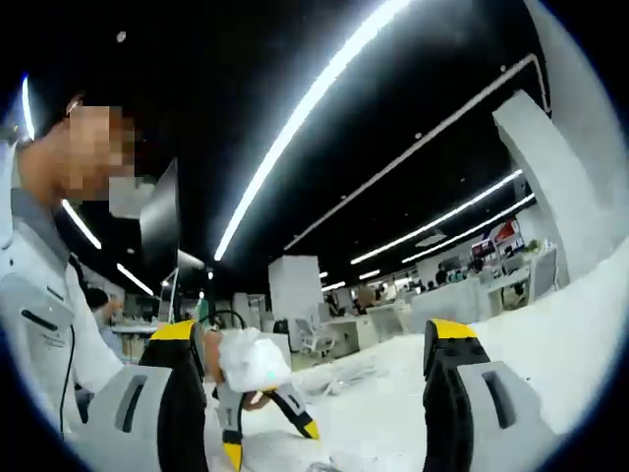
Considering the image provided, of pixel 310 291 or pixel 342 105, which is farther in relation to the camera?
pixel 310 291

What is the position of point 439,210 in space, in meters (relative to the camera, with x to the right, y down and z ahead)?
(2.813, -0.575, 4.008)

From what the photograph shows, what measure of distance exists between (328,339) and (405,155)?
299.0 centimetres

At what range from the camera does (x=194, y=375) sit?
0.205 feet

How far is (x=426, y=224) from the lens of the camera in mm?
4267

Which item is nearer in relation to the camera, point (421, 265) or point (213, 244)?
point (213, 244)

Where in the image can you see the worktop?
(550, 344)

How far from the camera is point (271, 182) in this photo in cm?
271.0

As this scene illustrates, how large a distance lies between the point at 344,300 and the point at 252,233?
2.682 metres

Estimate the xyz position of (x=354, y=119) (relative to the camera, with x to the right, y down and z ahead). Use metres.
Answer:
(0.426, -1.232, 1.908)

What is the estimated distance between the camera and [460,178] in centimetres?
297.9

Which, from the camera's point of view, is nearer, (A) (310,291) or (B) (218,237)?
(B) (218,237)

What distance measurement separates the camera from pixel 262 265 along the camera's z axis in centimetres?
526.4

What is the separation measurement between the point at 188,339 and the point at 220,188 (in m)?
2.922

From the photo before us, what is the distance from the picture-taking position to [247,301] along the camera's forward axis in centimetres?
512.1

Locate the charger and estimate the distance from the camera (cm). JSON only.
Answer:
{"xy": [254, 362], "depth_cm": 18.7}

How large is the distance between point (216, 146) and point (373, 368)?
2403 mm

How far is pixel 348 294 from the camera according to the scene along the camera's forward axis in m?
4.933

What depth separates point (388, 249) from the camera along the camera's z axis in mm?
4907
